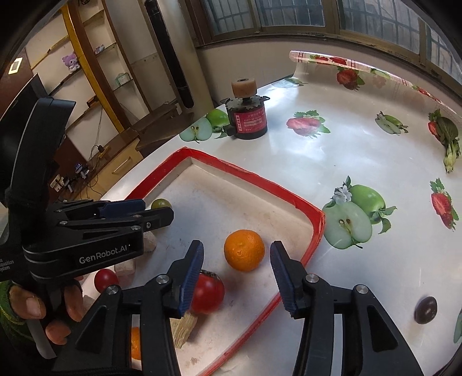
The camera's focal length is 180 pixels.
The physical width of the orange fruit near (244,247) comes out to thirty-three millimetres.
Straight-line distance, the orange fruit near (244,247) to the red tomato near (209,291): forty-five millimetres.
